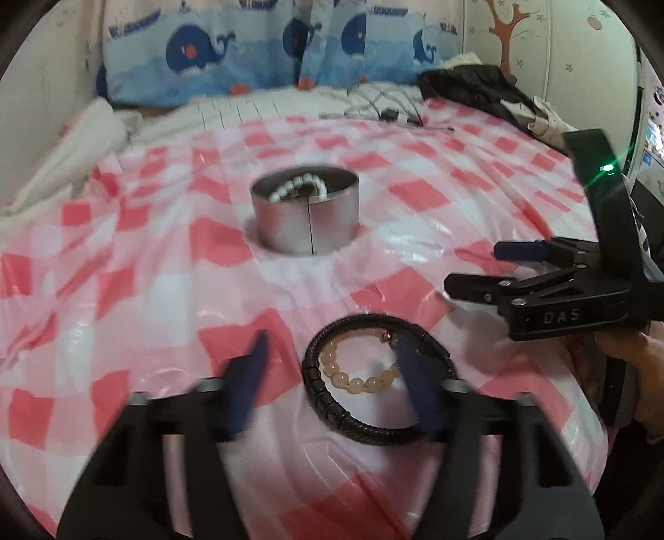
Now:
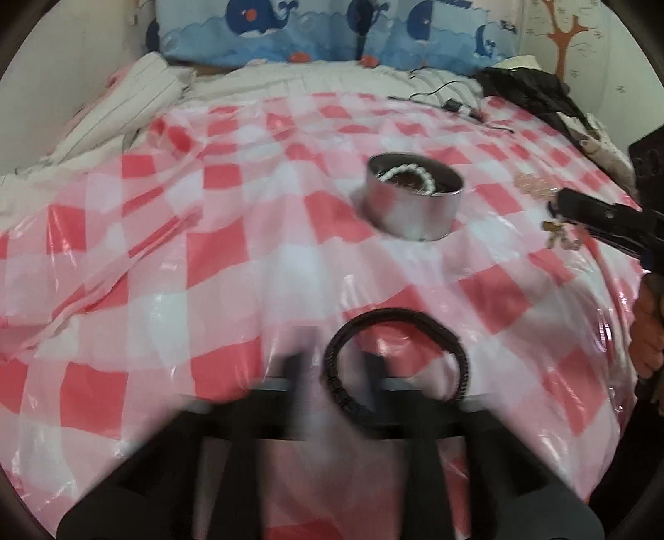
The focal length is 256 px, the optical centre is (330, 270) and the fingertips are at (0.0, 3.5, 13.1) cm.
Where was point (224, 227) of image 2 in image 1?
[126, 264]
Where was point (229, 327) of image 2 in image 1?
[114, 355]
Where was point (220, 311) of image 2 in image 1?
[114, 340]
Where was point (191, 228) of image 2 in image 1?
[101, 268]
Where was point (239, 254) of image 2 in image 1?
[129, 289]
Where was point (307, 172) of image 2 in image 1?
[198, 202]
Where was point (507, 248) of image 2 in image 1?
[427, 246]
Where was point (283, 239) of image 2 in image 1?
[159, 270]
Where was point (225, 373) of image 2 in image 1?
[114, 395]
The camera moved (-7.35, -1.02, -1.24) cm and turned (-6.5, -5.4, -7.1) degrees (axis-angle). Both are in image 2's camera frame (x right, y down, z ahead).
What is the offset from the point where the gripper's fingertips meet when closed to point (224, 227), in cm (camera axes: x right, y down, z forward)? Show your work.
Match in image 1: (126, 264)
Lens distortion: too large to triangulate
Estimated depth ≈ 19.9 cm
Right of the camera ≈ -8.8 cm
Down from the camera ≈ -3.5 cm
From the fingertips = (right, down, depth) - fingertips = (-8.8, -3.5, 19.9) - (0.0, 3.5, 13.1) = (-8.8, -7.0, 6.8) cm
Between the fingers? no
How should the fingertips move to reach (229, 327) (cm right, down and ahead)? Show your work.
Match in image 1: (114, 355)
Lens distortion: too large to triangulate
Estimated depth ≈ 15.1 cm
Right of the camera ≈ -6.4 cm
Down from the camera ≈ 3.6 cm
From the fingertips = (right, down, depth) - fingertips = (-6.4, 3.6, 15.1) - (0.0, 3.5, 13.1) = (-6.4, 0.1, 2.0) cm
Between the fingers? no
